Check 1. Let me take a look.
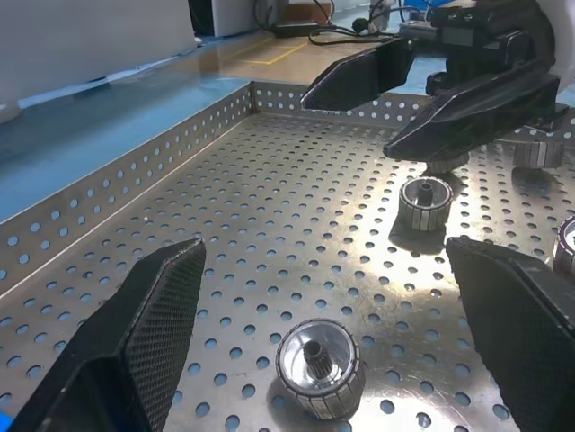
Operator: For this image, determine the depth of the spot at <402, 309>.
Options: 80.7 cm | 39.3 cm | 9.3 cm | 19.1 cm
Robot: 19.1 cm
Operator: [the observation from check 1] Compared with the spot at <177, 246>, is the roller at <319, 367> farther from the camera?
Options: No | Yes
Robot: Yes
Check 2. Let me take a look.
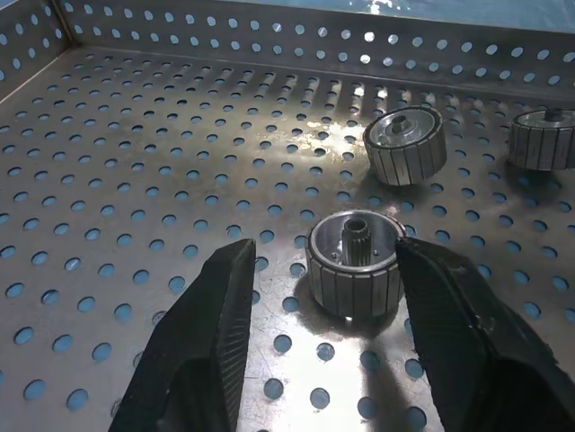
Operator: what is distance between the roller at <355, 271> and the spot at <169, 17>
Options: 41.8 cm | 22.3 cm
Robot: 22.3 cm
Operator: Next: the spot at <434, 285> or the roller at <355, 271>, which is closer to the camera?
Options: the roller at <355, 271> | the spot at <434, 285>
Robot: the spot at <434, 285>
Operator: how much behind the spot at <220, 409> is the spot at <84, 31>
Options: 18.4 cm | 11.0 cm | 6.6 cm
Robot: 18.4 cm
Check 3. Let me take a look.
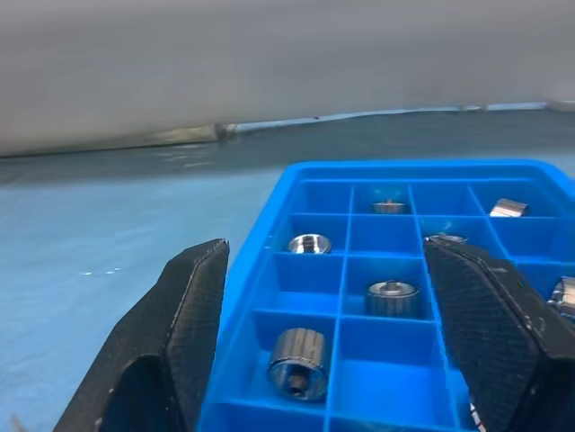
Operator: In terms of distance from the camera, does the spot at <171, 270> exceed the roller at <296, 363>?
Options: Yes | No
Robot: No
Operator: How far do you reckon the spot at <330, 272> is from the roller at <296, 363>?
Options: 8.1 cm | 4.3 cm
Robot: 8.1 cm
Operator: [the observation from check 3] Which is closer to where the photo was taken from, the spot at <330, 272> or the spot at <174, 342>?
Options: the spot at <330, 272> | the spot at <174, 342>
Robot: the spot at <174, 342>
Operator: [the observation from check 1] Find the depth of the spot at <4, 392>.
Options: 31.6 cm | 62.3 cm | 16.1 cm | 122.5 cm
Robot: 16.1 cm
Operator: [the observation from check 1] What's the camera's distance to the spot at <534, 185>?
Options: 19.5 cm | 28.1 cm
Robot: 28.1 cm
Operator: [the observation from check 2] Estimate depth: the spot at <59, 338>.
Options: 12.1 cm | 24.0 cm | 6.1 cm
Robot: 12.1 cm
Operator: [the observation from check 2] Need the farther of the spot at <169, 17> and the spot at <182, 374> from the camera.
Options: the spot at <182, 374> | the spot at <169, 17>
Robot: the spot at <169, 17>
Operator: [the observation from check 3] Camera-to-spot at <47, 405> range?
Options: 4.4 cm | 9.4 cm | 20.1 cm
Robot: 20.1 cm
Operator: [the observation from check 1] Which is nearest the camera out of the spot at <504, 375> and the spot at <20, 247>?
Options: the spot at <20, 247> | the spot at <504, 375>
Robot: the spot at <504, 375>
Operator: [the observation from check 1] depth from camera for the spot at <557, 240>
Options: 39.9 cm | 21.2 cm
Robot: 21.2 cm
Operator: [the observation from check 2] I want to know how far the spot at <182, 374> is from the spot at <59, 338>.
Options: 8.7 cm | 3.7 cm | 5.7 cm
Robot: 8.7 cm
